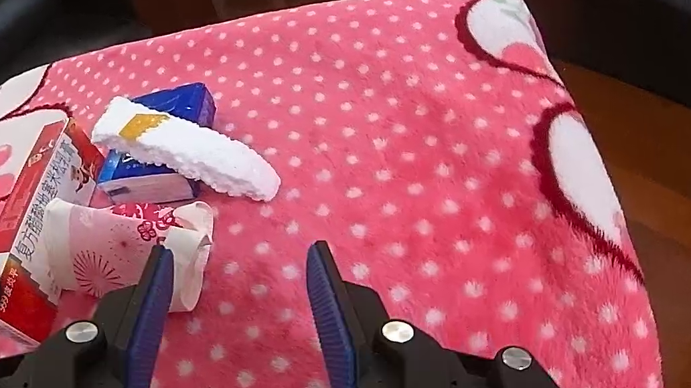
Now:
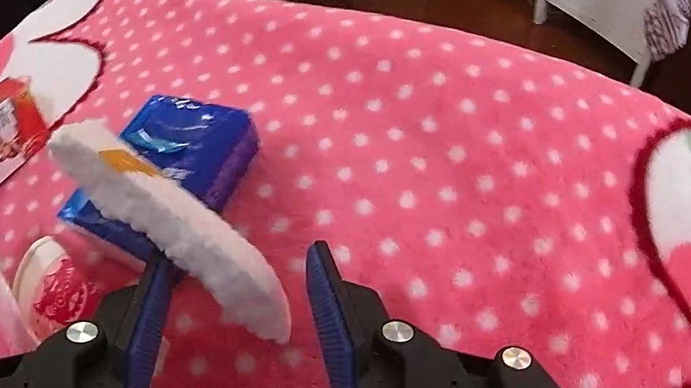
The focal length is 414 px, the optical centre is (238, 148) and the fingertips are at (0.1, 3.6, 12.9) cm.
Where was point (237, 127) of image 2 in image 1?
[200, 91]
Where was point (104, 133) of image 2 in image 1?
[126, 108]
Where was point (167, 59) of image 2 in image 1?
[121, 91]
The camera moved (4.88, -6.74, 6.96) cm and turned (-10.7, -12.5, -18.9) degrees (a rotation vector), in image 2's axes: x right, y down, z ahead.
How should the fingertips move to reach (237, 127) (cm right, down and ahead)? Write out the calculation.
Match in image 1: (200, 91)
Lens distortion: small
With the camera's turn undone = (200, 91) rotated by (10.7, 12.5, 18.9) degrees = (325, 15)
Disparity in y = 15 - 127 = -112 px
Pixels from centre = 15 - 148 = -133 px
Depth = (focal length * move down - pixels from centre * move ahead) / disparity = (414 * (-6.74) - (-133) * 6.96) / (-112) = (-2790.36 - (-925.68)) / (-112) = -1864.68 / (-112) = 16.6 cm
Right of the camera = (x - centre x) * depth / focal length = (237 - 238) * 16.6 / 414 = 0.0 cm
Down from the camera = (y - centre y) * depth / focal length = (127 - 148) * 16.6 / 414 = -0.8 cm
From the fingertips = (right, down, depth) - fingertips = (0.0, -0.8, 16.6) - (0.1, 3.6, 12.9) = (-0.1, -4.4, 3.7) cm
Between the fingers? no
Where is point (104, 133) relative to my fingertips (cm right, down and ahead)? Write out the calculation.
Match in image 1: (126, 108)
Lens distortion: small
With the camera's turn undone = (126, 108) rotated by (10.7, 12.5, 18.9) degrees = (247, 11)
Disparity in x = 247 - 104 = 143 px
Pixels from centre = 247 - 238 = 9 px
Depth = (focal length * move right - pixels from centre * move ahead) / disparity = (414 * 4.88 - 9 * 6.96) / 143 = (2020.32 - 62.64) / 143 = 1957.68 / 143 = 13.7 cm
Right of the camera: about -4.6 cm
Down from the camera: about -0.5 cm
From the fingertips = (right, down, depth) - fingertips = (-4.6, -0.5, 13.7) - (0.1, 3.6, 12.9) = (-4.7, -4.1, 0.8) cm
Between the fingers? no
